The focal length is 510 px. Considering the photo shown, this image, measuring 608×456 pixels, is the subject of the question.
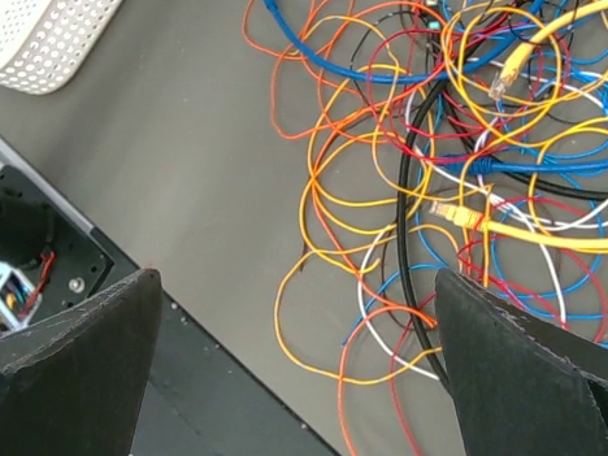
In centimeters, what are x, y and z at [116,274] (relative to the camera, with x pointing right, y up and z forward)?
(-17.1, -4.3, 46.8)

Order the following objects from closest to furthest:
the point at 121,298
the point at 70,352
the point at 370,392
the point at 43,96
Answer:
1. the point at 70,352
2. the point at 121,298
3. the point at 370,392
4. the point at 43,96

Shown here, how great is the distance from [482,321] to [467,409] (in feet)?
0.086

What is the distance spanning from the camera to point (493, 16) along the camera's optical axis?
37.7 cm

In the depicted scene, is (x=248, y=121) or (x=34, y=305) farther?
(x=34, y=305)

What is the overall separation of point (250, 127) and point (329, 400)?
0.770 ft

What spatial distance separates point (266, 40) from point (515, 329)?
1.360 ft

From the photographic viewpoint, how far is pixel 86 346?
0.320 feet

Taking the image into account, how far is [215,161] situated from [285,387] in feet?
0.662

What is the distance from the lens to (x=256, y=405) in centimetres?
38.8

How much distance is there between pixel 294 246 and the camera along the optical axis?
40.5 cm

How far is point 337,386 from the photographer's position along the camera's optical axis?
0.369 m

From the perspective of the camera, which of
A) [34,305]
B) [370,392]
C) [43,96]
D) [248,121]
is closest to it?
[370,392]

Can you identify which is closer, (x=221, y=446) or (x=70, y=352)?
(x=70, y=352)

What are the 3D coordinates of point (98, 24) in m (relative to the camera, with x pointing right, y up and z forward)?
(-0.217, 0.215, 0.527)

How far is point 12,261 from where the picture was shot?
474 millimetres

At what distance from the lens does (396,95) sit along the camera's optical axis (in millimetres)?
384

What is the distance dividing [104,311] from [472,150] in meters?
0.311

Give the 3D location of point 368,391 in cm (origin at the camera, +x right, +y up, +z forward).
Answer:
(4.5, -11.5, 36.0)

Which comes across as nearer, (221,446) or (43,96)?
(221,446)

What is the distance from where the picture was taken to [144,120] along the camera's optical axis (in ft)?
1.630

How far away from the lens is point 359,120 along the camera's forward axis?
40.4 centimetres

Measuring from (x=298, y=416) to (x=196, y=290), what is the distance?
0.133m
